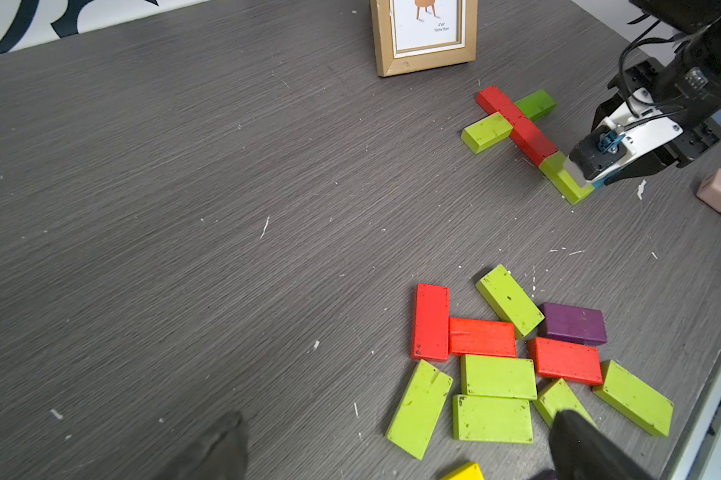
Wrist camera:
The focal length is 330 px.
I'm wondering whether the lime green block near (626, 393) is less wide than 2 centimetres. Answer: nope
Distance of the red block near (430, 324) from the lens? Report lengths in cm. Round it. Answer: around 28 centimetres
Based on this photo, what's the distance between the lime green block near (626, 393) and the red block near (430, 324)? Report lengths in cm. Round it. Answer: around 17 centimetres
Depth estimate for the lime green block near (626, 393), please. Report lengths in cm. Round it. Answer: around 28 centimetres
